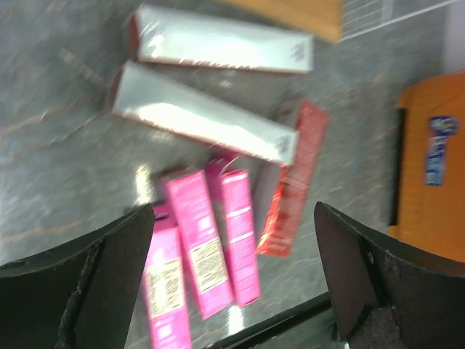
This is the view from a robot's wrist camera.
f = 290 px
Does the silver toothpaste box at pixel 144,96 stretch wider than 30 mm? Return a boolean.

True

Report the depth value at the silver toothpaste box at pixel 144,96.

About 22 cm.

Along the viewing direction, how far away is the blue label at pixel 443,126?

About 47 cm.

